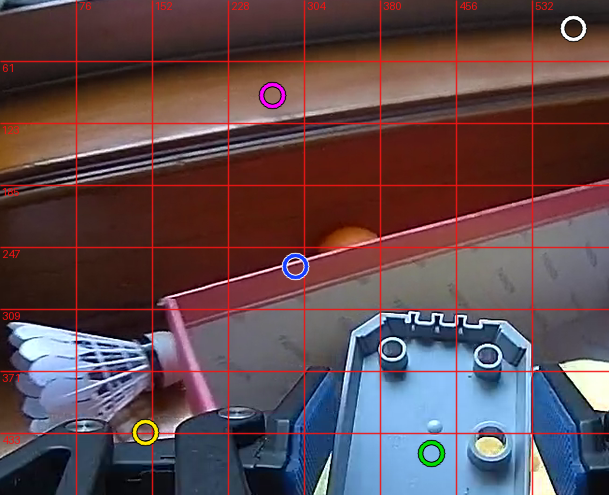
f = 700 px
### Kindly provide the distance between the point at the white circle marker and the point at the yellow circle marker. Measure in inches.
It's about 15.9 in.

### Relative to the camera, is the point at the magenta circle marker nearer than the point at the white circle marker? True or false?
True.

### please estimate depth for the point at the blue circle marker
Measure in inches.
Looks like 10.6 in.

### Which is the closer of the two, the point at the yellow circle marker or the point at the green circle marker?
The point at the green circle marker is the nearer one.

